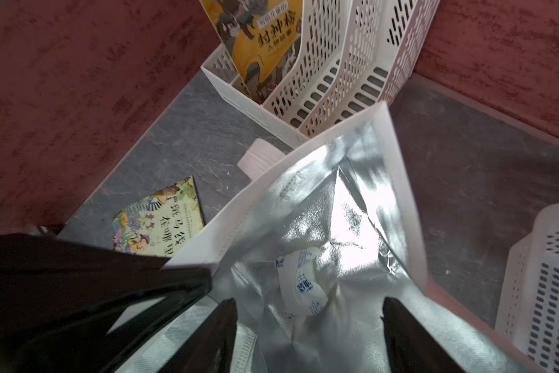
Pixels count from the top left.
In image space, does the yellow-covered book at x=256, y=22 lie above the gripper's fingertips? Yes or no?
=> yes
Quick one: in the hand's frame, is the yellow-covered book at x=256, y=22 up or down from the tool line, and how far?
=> up by 14.4 cm
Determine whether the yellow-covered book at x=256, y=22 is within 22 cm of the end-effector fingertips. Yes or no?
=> no
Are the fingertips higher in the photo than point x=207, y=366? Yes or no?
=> yes
